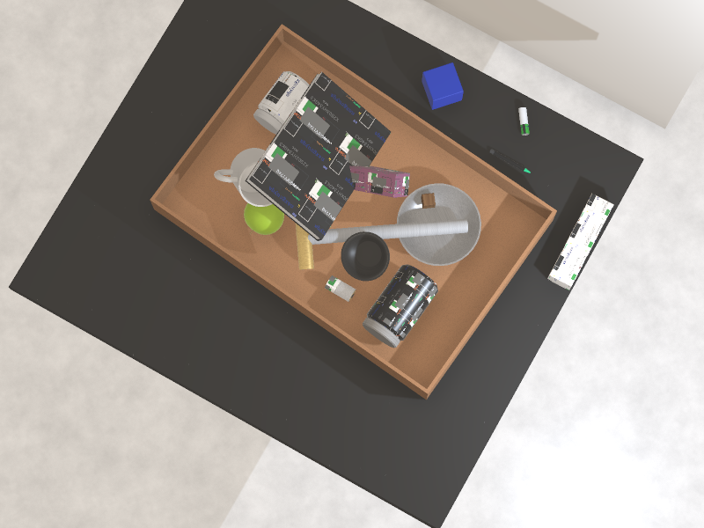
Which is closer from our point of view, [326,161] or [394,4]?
[326,161]

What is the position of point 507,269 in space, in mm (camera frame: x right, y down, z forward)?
(279, 10, 3444)

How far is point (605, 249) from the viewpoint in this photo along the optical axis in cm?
409.0

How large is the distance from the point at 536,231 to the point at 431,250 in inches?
7.58

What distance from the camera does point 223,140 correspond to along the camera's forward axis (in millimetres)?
3495

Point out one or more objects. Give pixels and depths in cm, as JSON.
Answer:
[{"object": "hammer", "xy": [380, 231], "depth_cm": 339.2}, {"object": "box", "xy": [580, 241], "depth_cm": 341.8}]

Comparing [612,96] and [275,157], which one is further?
[612,96]

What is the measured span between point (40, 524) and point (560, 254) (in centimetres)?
128.6

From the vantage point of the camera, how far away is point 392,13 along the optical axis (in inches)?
165.32

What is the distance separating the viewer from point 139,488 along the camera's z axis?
13.088ft

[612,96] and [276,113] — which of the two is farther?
[612,96]

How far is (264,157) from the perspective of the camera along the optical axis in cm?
331.1

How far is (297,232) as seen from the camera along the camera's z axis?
3375 mm

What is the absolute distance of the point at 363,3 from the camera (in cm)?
420.4

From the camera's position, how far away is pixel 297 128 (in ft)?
10.99

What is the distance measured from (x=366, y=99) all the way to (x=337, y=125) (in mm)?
145

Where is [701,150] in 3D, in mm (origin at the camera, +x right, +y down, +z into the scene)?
(754, -246, 4134)

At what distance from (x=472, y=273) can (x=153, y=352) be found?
0.59 metres
